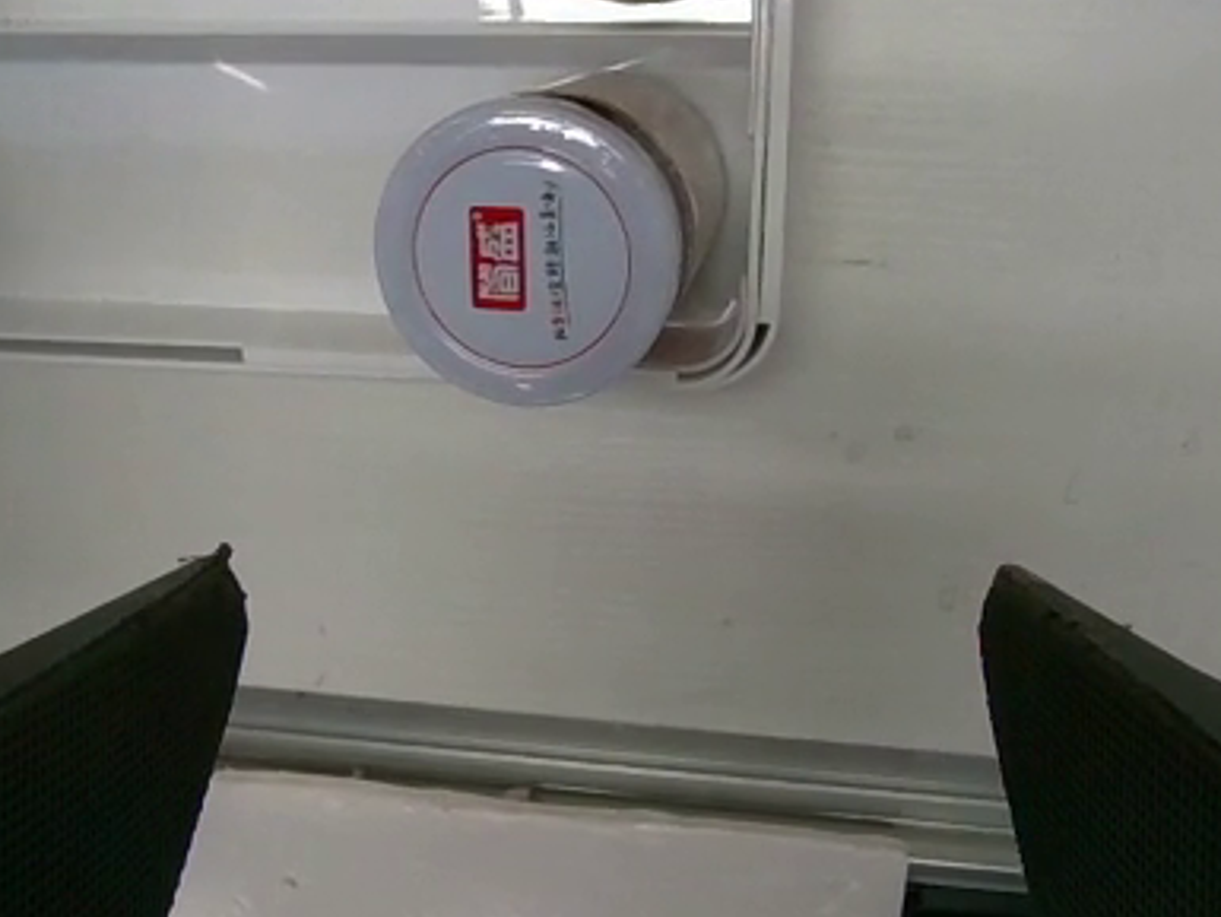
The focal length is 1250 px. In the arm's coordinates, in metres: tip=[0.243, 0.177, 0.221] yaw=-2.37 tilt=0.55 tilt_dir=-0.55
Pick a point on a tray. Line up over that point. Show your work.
Tray: pixel (106, 125)
Going straight down, the gripper lands at: (738, 288)
Offset right in the image ≈ -0.184 m
Offset up in the image ≈ 0.032 m
Image right, in the arm's axes = (cos(yaw), sin(yaw)) = (cos(-2.37), sin(-2.37)) = (-0.717, -0.697)
Image up, in the arm's axes = (-sin(yaw), cos(yaw)) = (0.697, -0.717)
Move = offset right × image right + offset up × image up = -0.184 × (-0.717, -0.697) + 0.032 × (0.697, -0.717) = (0.154, 0.105) m
New position = tip + move = (0.243, 0.177) + (0.154, 0.105) = (0.397, 0.282) m
Length of the move = √(0.154² + 0.105²) = 0.186 m
Lined up before moving (within 0.02 m)? 0.186 ≥ 0.02, so no
